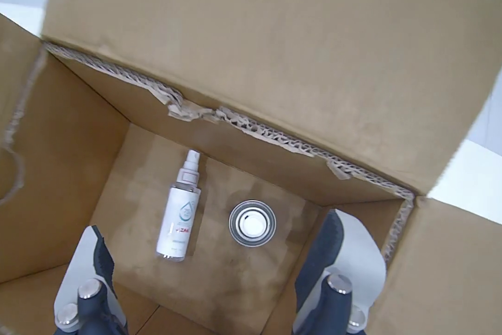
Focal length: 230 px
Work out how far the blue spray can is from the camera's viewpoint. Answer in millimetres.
285 mm
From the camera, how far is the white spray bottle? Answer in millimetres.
277 mm
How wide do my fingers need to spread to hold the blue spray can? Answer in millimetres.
60 mm
